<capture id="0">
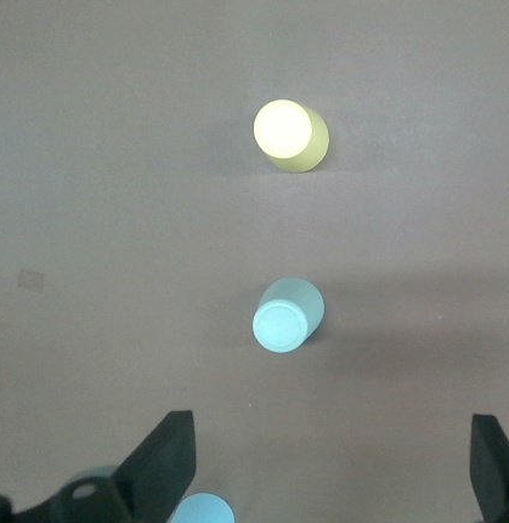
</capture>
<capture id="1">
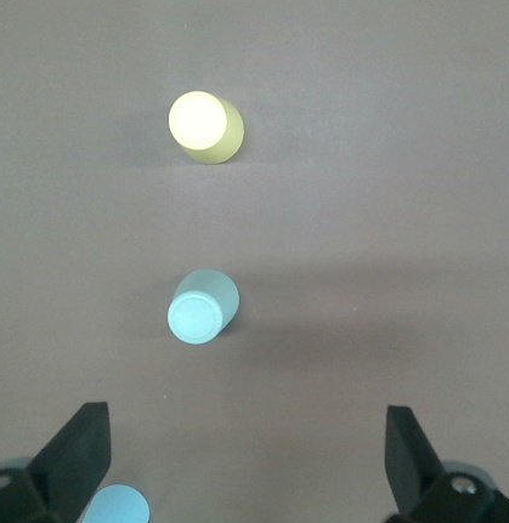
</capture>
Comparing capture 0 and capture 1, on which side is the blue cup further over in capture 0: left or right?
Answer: right
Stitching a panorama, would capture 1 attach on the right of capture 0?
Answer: yes
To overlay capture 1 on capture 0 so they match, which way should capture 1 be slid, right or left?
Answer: right
